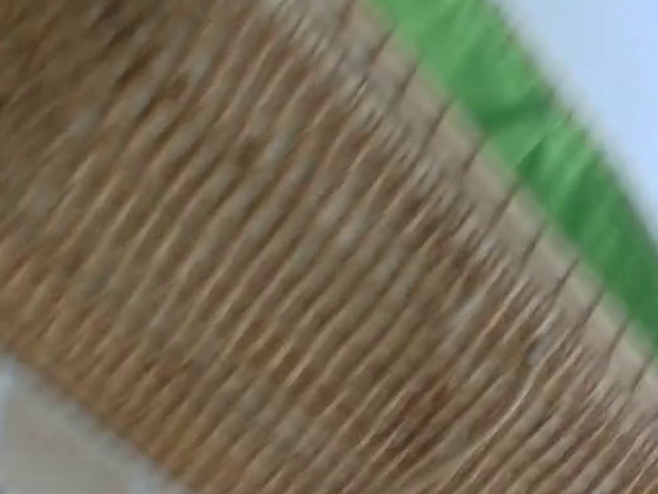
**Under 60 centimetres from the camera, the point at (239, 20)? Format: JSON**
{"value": true}

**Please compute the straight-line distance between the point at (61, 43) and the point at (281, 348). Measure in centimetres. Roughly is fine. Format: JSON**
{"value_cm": 9}

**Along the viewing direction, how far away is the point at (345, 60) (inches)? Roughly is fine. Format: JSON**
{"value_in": 10}

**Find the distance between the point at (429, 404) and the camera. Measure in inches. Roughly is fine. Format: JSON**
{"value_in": 12}

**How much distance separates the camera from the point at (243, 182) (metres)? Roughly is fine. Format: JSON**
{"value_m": 0.27}

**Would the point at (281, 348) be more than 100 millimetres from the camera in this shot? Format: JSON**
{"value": true}

